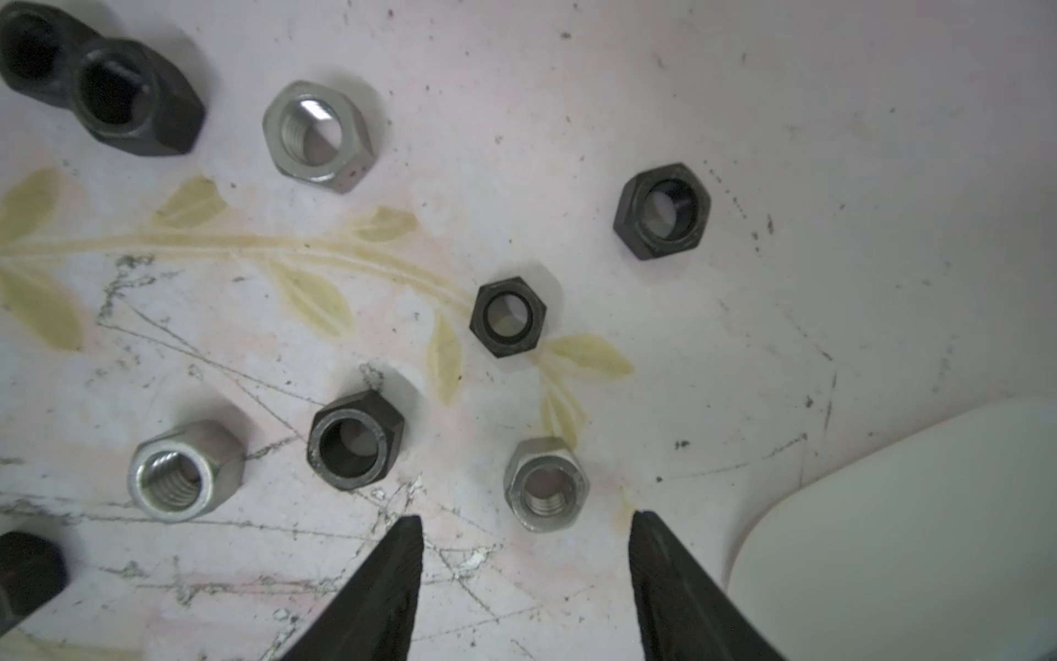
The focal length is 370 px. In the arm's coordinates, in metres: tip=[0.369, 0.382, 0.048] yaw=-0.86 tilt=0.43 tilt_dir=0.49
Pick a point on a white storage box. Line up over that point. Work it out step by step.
White storage box: at (915, 515)
Going straight down, the gripper lands at: (519, 501)
Gap right in the image ≈ 0.142 m
Gap up in the image ≈ -0.013 m
Image right, in the arm's axes = (cos(yaw), sin(yaw)) = (cos(-0.86), sin(-0.86)) = (0.652, -0.758)
Image up, in the arm's axes = (-sin(yaw), cos(yaw)) = (0.758, 0.652)
Move = gap right × image right + gap up × image up = 0.142 × (0.652, -0.758) + (-0.013) × (0.758, 0.652) = (0.083, -0.116) m
Target = tip + move = (0.369, 0.382) + (0.083, -0.116) = (0.452, 0.266) m
Distance to move = √(0.083² + (-0.116)²) = 0.143 m
Already lined up (within 0.02 m)? 0.143 ≥ 0.02, so no
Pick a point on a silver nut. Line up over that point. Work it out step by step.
Silver nut: at (546, 483)
Going straight down, the gripper lands at: (519, 501)
Gap right in the image ≈ 0.010 m
Gap up in the image ≈ 0.001 m
Image right, in the arm's axes = (cos(yaw), sin(yaw)) = (cos(-0.86), sin(-0.86)) = (0.652, -0.758)
Image up, in the arm's axes = (-sin(yaw), cos(yaw)) = (0.758, 0.652)
Move = gap right × image right + gap up × image up = 0.010 × (0.652, -0.758) + 0.001 × (0.758, 0.652) = (0.007, -0.007) m
Target = tip + move = (0.369, 0.382) + (0.007, -0.007) = (0.376, 0.375) m
Distance to move = √(0.007² + (-0.007)²) = 0.010 m
Already lined up (within 0.02 m)? 0.010 < 0.02, so yes
